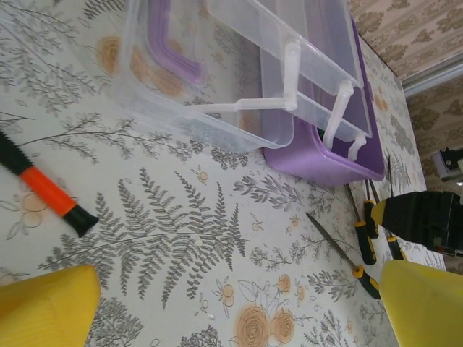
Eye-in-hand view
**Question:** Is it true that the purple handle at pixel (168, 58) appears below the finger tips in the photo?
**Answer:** No

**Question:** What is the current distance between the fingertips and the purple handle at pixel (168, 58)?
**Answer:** About 214 mm

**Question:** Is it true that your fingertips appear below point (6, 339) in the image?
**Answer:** No

